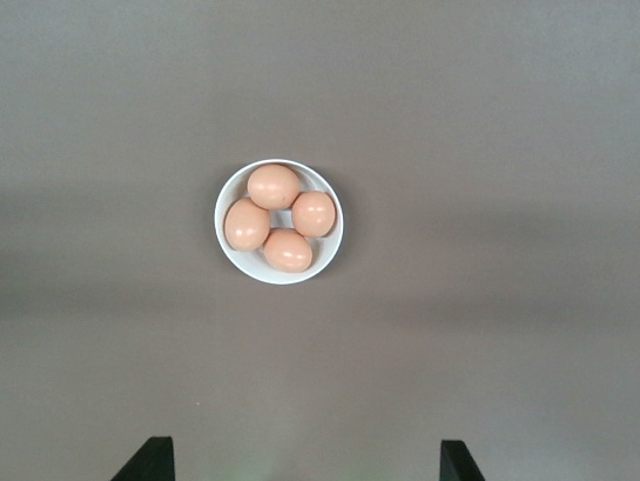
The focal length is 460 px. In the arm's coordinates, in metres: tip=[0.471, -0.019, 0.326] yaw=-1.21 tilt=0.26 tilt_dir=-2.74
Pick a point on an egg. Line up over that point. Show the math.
Egg: pixel (274, 185)
Where the gripper would land: (322, 236)
Gap right in the picture ≈ -0.042 m
Gap up in the picture ≈ 0.050 m
Picture right, in the arm's axes = (cos(yaw), sin(yaw)) = (cos(-1.21), sin(-1.21)) = (0.353, -0.936)
Picture up, in the arm's axes = (-sin(yaw), cos(yaw)) = (0.936, 0.353)
Move = gap right × picture right + gap up × picture up = -0.042 × (0.353, -0.936) + 0.050 × (0.936, 0.353) = (0.032, 0.057) m
New position = tip + move = (0.471, -0.019) + (0.032, 0.057) = (0.503, 0.038) m
Distance to move = √(0.032² + 0.057²) = 0.065 m
Lined up already (within 0.02 m)? 0.065 ≥ 0.02, so no
